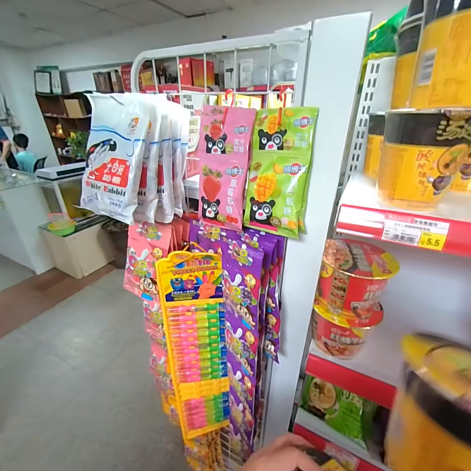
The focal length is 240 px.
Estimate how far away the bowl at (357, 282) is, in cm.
45.2
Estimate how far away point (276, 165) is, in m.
0.34
